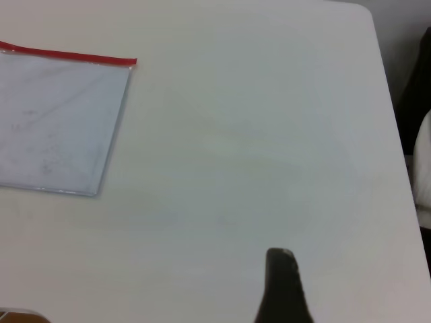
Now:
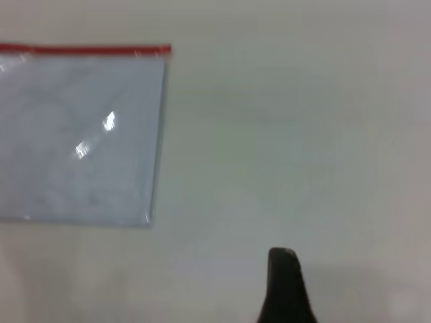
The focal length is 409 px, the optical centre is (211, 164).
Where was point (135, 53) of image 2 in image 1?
[104, 62]
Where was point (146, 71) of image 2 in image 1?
[112, 76]
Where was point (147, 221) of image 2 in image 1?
[94, 193]
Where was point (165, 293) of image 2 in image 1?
[103, 252]
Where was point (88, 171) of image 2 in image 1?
[45, 145]
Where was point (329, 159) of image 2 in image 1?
[261, 156]
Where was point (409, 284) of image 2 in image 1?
[322, 256]
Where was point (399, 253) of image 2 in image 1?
[315, 231]
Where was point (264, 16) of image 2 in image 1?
[215, 52]
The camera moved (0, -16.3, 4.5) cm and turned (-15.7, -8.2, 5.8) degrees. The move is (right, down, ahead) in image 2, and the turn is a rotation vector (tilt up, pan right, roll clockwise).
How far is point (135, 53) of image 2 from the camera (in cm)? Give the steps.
In image 1: (104, 62)
Lens distortion: small
With the camera's turn undone = (104, 62) rotated by (15.7, 8.2, -5.8) degrees = (140, -54)
Disparity in y = -54 - 53 = -107 px
Pixels from centre = -54 - 164 = -218 px
Depth = (focal length × move down - pixels from centre × move ahead) / disparity = (409 × (-16.3) - (-218) × 4.5) / (-107) = (-6666.7 - (-981)) / (-107) = -5685.7 / (-107) = 53.1 cm
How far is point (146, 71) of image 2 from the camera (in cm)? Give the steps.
In image 1: (112, 76)
Lens distortion: small
With the camera's turn undone = (112, 76) rotated by (15.7, 8.2, -5.8) degrees = (151, -39)
Disparity in y = -39 - 71 = -110 px
Pixels from centre = -39 - 164 = -203 px
Depth = (focal length × move down - pixels from centre × move ahead) / disparity = (409 × (-16.3) - (-203) × 4.5) / (-110) = (-6666.7 - (-913.5)) / (-110) = -5753.2 / (-110) = 52.3 cm
